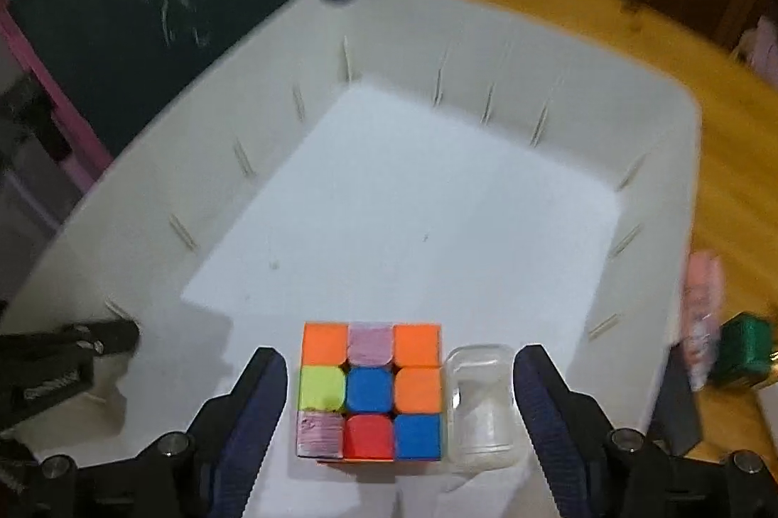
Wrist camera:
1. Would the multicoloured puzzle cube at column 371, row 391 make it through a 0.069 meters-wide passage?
yes
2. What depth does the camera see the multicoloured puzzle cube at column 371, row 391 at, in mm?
157
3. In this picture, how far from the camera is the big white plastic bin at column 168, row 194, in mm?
207
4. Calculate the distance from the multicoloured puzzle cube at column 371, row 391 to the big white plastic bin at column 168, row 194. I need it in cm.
14.7
